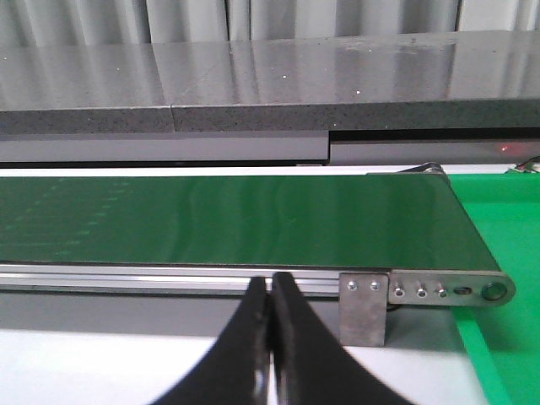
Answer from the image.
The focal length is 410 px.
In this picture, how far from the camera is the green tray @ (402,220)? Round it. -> Close to 0.34 metres.
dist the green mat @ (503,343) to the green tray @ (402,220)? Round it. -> Around 0.11 metres, point to point.
